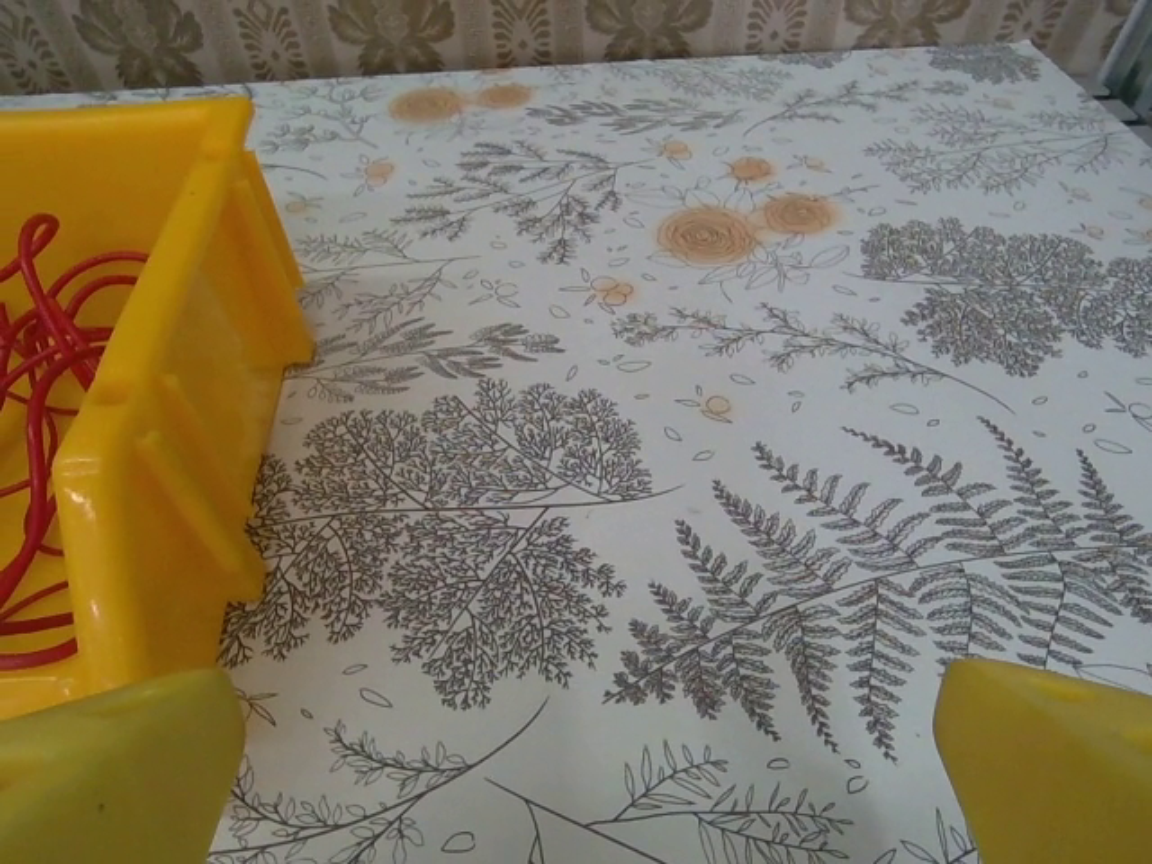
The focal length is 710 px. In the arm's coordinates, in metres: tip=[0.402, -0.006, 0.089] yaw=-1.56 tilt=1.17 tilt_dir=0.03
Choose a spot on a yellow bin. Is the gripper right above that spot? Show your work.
Yellow bin: pixel (157, 459)
Going straight down, the gripper lands at: (600, 834)
Gap right in the picture ~ -0.080 m
Gap up in the picture ~ 0.049 m
Picture right, in the arm's axes = (cos(yaw), sin(yaw)) = (cos(-1.56), sin(-1.56)) = (0.011, -1.000)
Picture up, in the arm's axes = (-sin(yaw), cos(yaw)) = (1.000, 0.011)
Move = gap right * picture right + gap up * picture up = -0.080 * (0.011, -1.000) + 0.049 * (1.000, 0.011) = (0.048, 0.081) m
New position = tip + move = (0.402, -0.006) + (0.048, 0.081) = (0.450, 0.075) m
Length of the move = sqrt(0.048**2 + 0.081**2) = 0.094 m
Lined up (within 0.02 m)? 0.094 >= 0.02, so no
